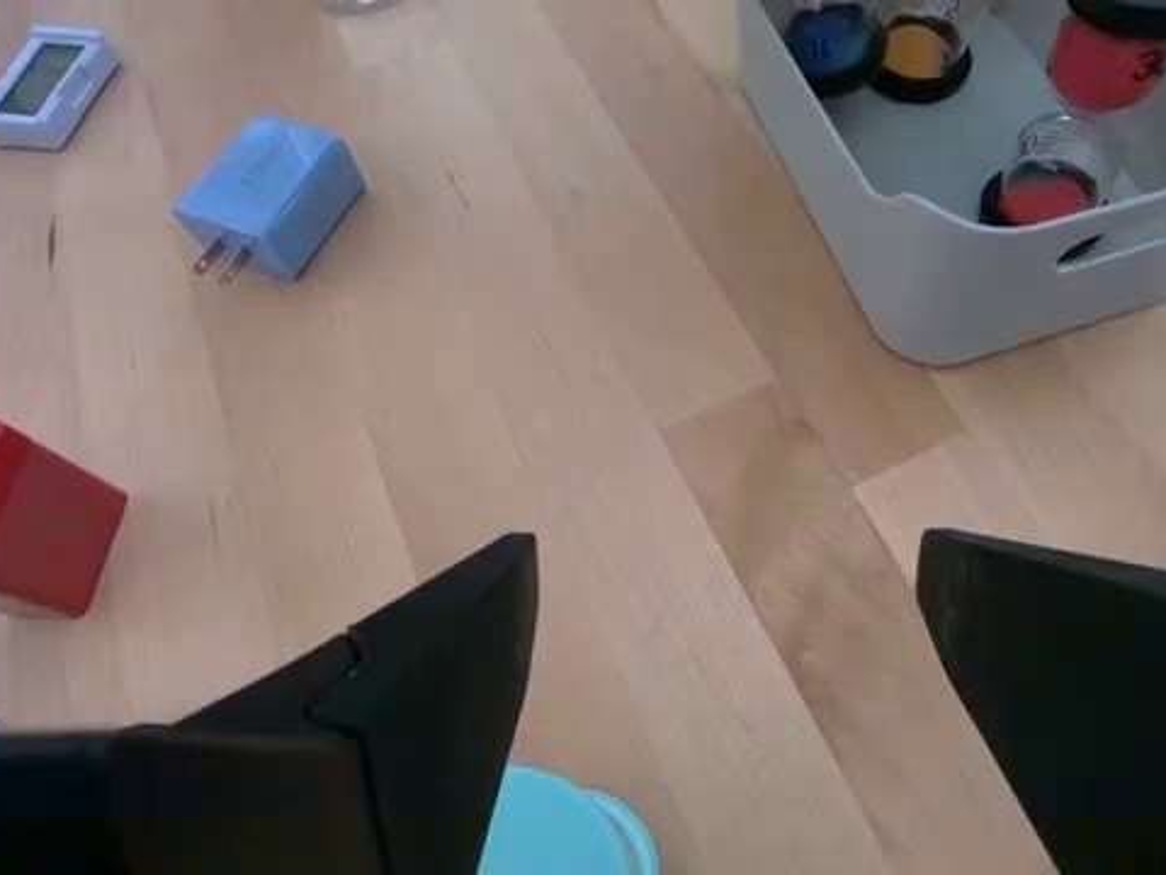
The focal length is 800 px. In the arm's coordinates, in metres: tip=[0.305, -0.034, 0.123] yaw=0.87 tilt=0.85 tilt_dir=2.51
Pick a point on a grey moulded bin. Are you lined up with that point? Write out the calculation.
Grey moulded bin: pixel (968, 290)
Where the gripper would land if lowered straight down: (742, 723)
Error right in the picture ~ 0.073 m
Error up in the picture ~ 0.115 m
Picture right, in the arm's axes = (cos(yaw), sin(yaw)) = (cos(0.87), sin(0.87)) = (0.645, 0.764)
Picture up, in the arm's axes = (-sin(yaw), cos(yaw)) = (-0.764, 0.645)
Move = error right * picture right + error up * picture up = 0.073 * (0.645, 0.764) + 0.115 * (-0.764, 0.645) = (-0.041, 0.130) m
Target = tip + move = (0.305, -0.034) + (-0.041, 0.130) = (0.264, 0.096) m
Distance to move = sqrt((-0.041)**2 + 0.130**2) = 0.136 m
Lined up (within 0.02 m)? 0.136 >= 0.02, so no
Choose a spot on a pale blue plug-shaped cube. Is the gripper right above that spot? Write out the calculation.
Pale blue plug-shaped cube: pixel (265, 205)
Where the gripper would land if lowered straight down: (742, 723)
Error right in the picture ~ -0.170 m
Error up in the picture ~ 0.181 m
Picture right, in the arm's axes = (cos(yaw), sin(yaw)) = (cos(0.87), sin(0.87)) = (0.645, 0.764)
Picture up, in the arm's axes = (-sin(yaw), cos(yaw)) = (-0.764, 0.645)
Move = error right * picture right + error up * picture up = -0.170 * (0.645, 0.764) + 0.181 * (-0.764, 0.645) = (-0.248, -0.013) m
Target = tip + move = (0.305, -0.034) + (-0.248, -0.013) = (0.057, -0.047) m
Distance to move = sqrt((-0.248)**2 + (-0.013)**2) = 0.248 m
Lined up (within 0.02 m)? 0.248 >= 0.02, so no
